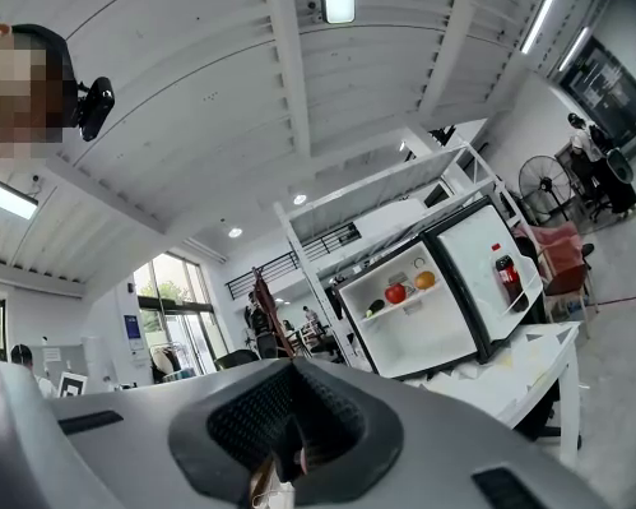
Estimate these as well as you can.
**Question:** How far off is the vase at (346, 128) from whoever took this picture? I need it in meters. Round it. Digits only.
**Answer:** vase not found

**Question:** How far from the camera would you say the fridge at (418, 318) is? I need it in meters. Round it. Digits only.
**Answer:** 0.8

